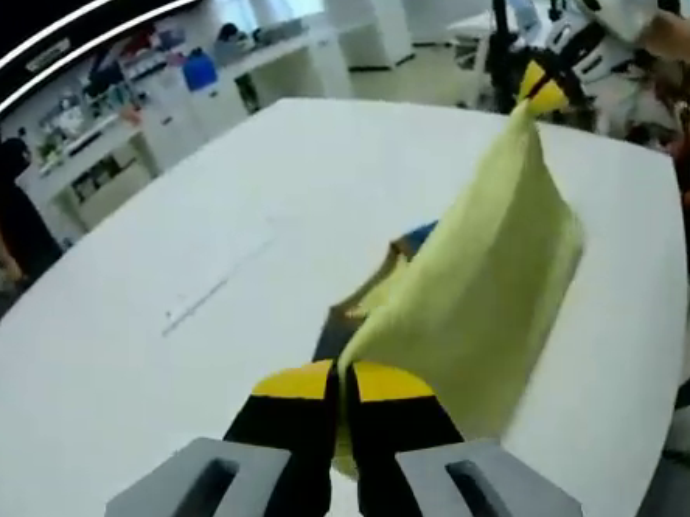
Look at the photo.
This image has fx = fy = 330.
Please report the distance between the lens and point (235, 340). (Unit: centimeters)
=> 37.8 cm
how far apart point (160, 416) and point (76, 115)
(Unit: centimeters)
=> 594.7 cm
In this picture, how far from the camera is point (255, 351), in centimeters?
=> 36.0 cm
